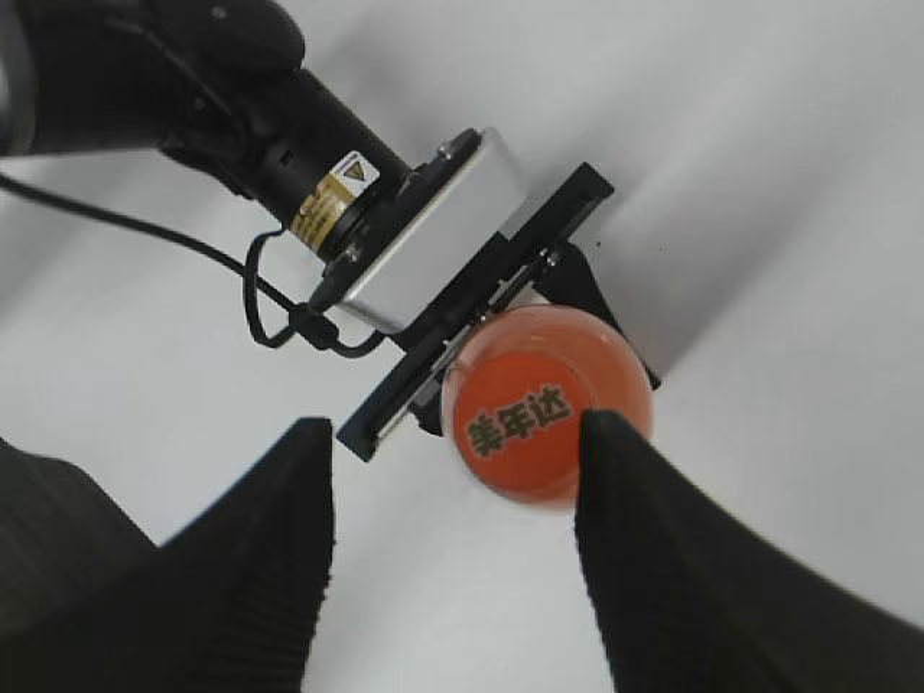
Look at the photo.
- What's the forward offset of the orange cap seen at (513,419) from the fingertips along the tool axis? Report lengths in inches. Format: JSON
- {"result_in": 1.8}
